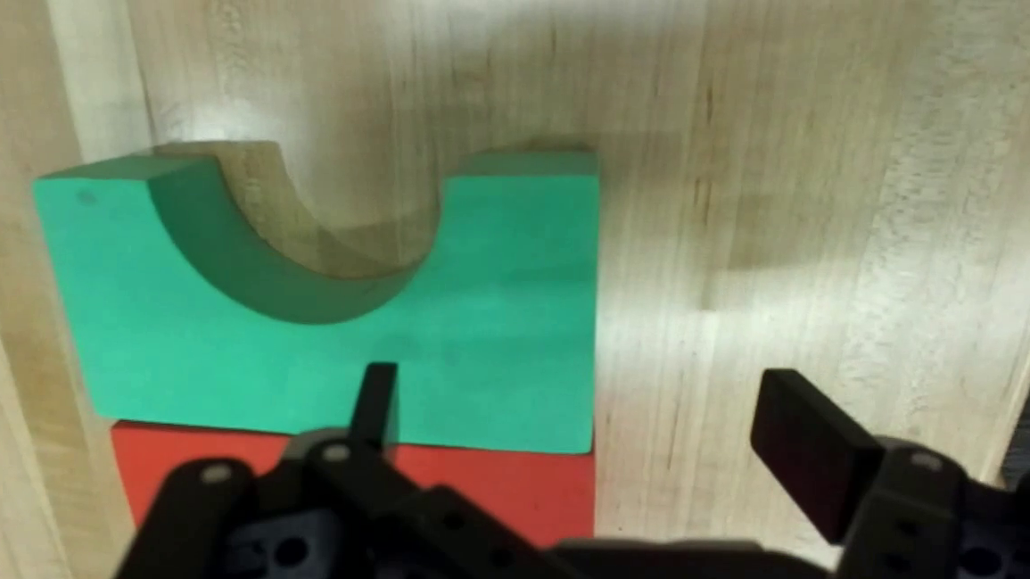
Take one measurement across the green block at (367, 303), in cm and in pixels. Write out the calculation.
Physical size ≈ 15.0 cm
Edges: (62, 303), (596, 303)
Apparent size = 596 - 62 = 534 px
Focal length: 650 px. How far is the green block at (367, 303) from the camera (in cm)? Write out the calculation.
Depth = focal length × physical size / apparent size = 650 × 15.0 / 534 = 18.3 cm
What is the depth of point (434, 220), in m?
0.197
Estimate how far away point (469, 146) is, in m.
0.186
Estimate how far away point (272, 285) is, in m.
0.194
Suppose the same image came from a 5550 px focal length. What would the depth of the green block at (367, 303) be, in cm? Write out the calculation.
Depth = focal length × physical size / apparent size = 5550 × 15.0 / 534 = 155.9 cm
